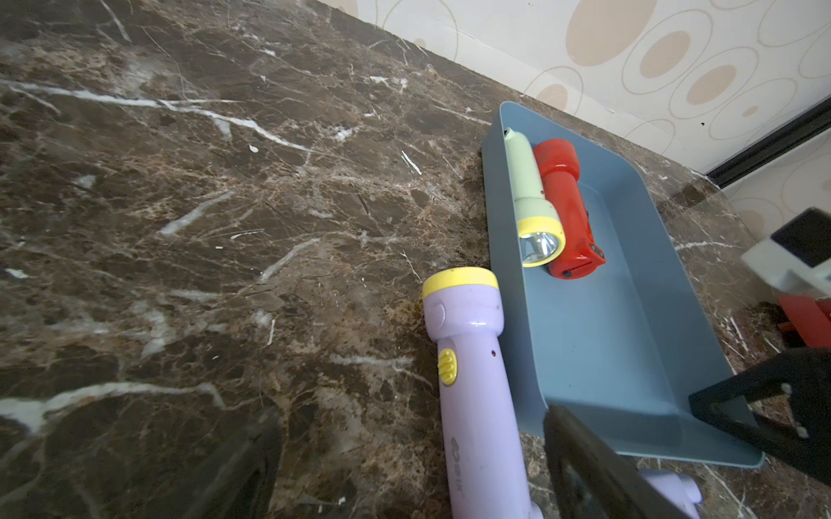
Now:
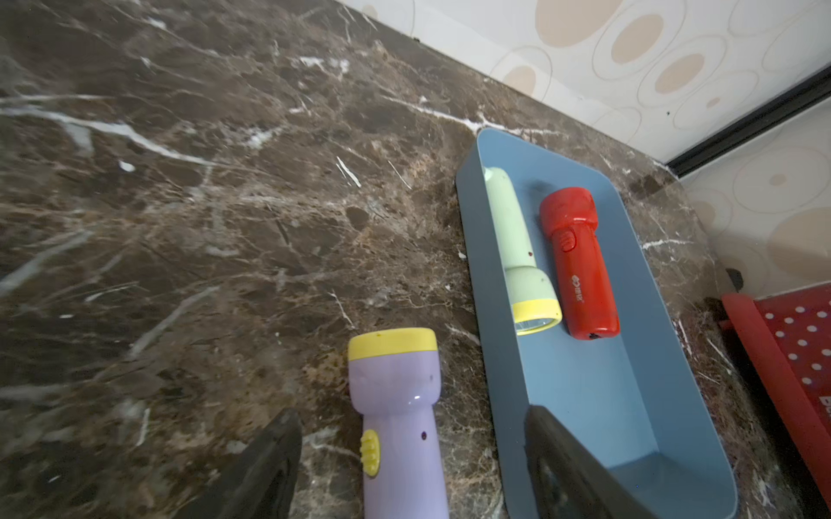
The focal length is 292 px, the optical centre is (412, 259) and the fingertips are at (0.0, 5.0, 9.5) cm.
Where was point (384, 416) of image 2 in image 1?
[460, 336]
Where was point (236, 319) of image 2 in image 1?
[333, 264]
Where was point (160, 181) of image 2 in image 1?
[276, 160]
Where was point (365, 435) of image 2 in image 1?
[442, 353]
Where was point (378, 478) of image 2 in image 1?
[456, 386]
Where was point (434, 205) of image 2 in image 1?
[482, 193]
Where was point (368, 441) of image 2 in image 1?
[445, 356]
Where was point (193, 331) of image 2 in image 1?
[302, 268]
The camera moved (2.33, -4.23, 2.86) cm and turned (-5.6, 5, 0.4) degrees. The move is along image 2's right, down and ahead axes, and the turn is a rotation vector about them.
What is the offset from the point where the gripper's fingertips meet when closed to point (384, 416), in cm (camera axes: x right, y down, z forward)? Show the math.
Match in image 1: (460, 336)
Lens distortion: small
Without the rotation = (460, 336) rotated by (5.6, -5, -0.4) degrees = (434, 305)
Shift in y = 305 - 416 = -111 px
Pixels from centre = 305 - 259 = 46 px
Depth = (focal length × move down - pixels from centre × move ahead) / shift = (292 × (-4.23) - 46 × 2.86) / (-111) = (-1235.16 - 131.56) / (-111) = -1366.72 / (-111) = 12.3 cm
Right of the camera ≈ -1.1 cm
Down from the camera ≈ 6.2 cm
Offset = (right, down, depth) - fingertips = (-1.1, 6.2, 12.3) - (0.0, 5.0, 9.5) = (-1.1, 1.2, 2.8) cm
If I closed now, would that point be between the fingertips? no
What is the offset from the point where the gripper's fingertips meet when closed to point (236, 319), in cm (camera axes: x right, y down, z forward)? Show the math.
Match in image 1: (333, 264)
Lens distortion: small
Without the rotation = (333, 264) rotated by (5.6, -5, -0.4) degrees = (305, 236)
Shift in y = 236 - 319 = -83 px
Pixels from centre = 236 - 259 = -23 px
Depth = (focal length × move down - pixels from centre × move ahead) / shift = (292 × (-4.23) - (-23) × 2.86) / (-83) = (-1235.16 - (-65.78)) / (-83) = -1169.38 / (-83) = 14.1 cm
Right of the camera ≈ -8.5 cm
Down from the camera ≈ 2.7 cm
Offset = (right, down, depth) - fingertips = (-8.5, 2.7, 14.1) - (0.0, 5.0, 9.5) = (-8.5, -2.3, 4.6) cm
If I closed now, would that point be between the fingertips? no
